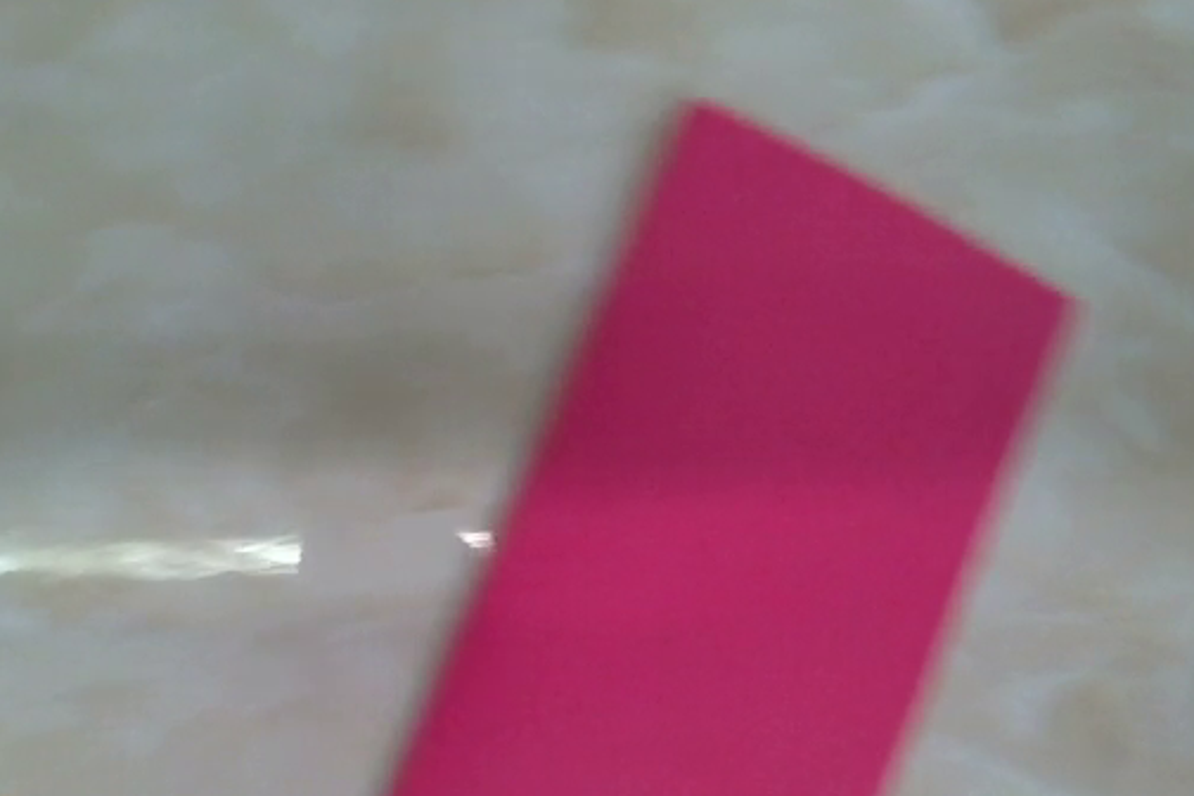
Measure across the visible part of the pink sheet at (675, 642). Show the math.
Physical span ≈ 9.2 cm
Endpoints: (493, 563), (897, 738)
Span in pixels = sqrt((897 - 493)^2 + (738 - 563)^2) = 440 px
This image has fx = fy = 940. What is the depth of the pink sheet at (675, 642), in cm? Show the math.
Depth = focal length * physical span / span in pixels = 940 * 9.2 / 440 = 19.7 cm
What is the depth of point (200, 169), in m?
0.169
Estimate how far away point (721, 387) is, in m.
0.184
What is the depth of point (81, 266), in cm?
16.7
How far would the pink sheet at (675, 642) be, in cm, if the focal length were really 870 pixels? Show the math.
Depth = focal length * physical span / span in pixels = 870 * 9.2 / 440 = 18.2 cm
